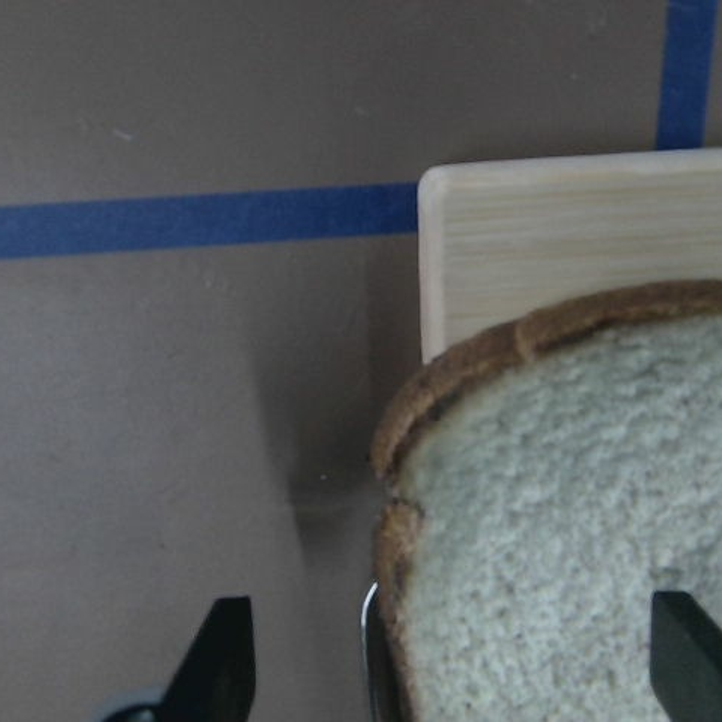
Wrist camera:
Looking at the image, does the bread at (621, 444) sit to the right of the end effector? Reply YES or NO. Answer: YES
